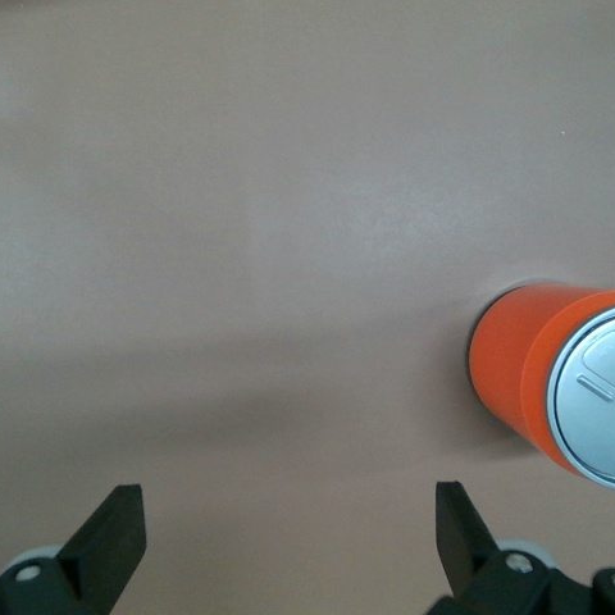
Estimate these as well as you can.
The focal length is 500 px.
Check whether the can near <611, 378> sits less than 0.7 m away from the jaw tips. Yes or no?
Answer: yes
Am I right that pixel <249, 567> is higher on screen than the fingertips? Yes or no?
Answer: no
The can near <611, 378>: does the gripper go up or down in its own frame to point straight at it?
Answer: down
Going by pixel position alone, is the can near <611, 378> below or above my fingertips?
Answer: above
